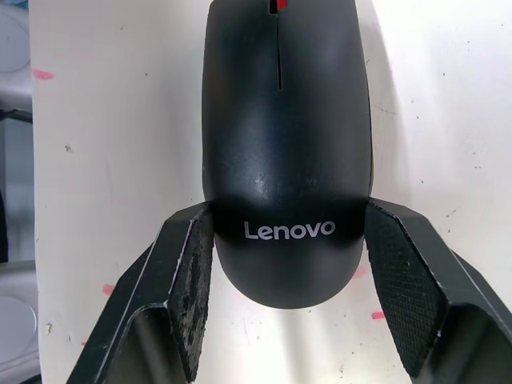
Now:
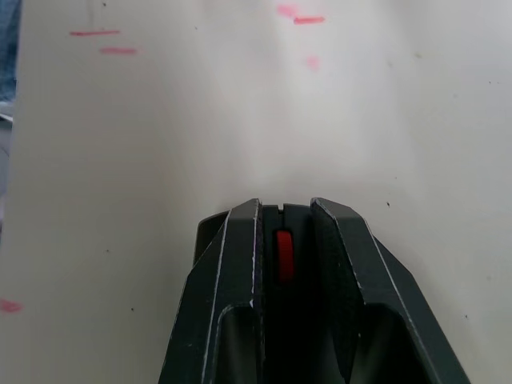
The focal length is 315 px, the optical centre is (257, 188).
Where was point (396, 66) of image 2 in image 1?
out of view
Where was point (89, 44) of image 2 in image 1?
out of view
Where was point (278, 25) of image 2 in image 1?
out of view
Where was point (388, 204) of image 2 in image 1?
out of view
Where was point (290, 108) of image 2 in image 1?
out of view
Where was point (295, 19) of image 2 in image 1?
out of view
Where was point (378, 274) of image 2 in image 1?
on the gripper
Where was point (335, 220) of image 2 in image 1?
on the gripper
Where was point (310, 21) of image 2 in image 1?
out of view
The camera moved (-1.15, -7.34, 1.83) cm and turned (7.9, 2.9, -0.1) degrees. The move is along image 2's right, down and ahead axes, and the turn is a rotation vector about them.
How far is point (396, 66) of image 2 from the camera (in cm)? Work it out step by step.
Match in image 1: out of view, so can't triangulate
Estimated depth ≈ 13.5 cm
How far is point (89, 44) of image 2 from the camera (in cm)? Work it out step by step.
Match in image 1: out of view, so can't triangulate
Estimated depth ≈ 13.4 cm
